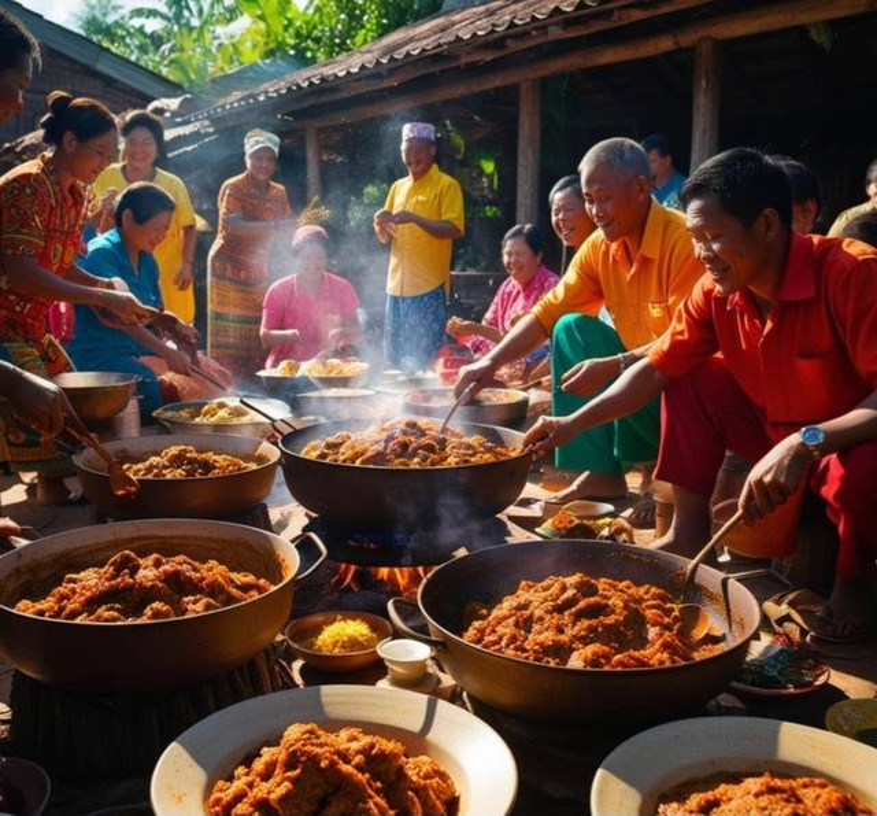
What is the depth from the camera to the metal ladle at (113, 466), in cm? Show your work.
Edge pixels: (66, 417), (134, 494)
Actual span across the line of sight ≈ 36.8 cm
Span in the image = √((134 − 66)² + (494 − 417)²) = 103 px
Focal length ≈ 820 px
Distance from the camera = focal length × actual span / span in the image = 820 × 36.8 / 103 = 293.0 cm
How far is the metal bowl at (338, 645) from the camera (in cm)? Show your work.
Edge pixels: (284, 635), (391, 635)
Actual span across the line of sight ≈ 37.5 cm
Span in the image = 391 − 284 = 107 px
Distance from the camera = focal length × actual span / span in the image = 820 × 37.5 / 107 = 287.4 cm
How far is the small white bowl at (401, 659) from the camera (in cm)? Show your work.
Edge pixels: (377, 651), (431, 651)
Actual span across the line of sight ≈ 16.9 cm
Span in the image = 431 − 377 = 54 px
Distance from the camera = focal length × actual span / span in the image = 820 × 16.9 / 54 = 256.6 cm
